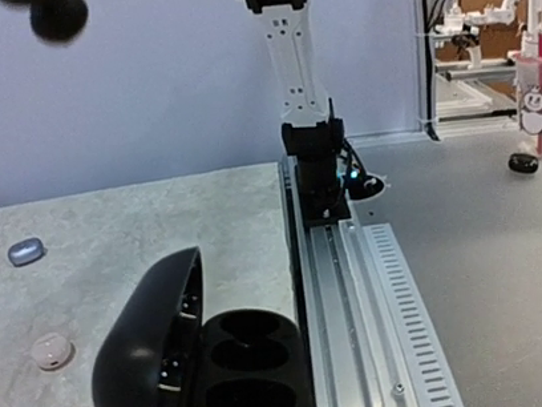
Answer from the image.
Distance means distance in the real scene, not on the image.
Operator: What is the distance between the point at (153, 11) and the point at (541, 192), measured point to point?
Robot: 73.5 centimetres.
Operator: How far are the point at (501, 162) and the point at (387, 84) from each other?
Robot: 26.9 centimetres.
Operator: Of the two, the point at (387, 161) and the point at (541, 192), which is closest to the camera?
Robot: The point at (541, 192).
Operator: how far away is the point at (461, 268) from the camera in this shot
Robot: 50.6 centimetres.
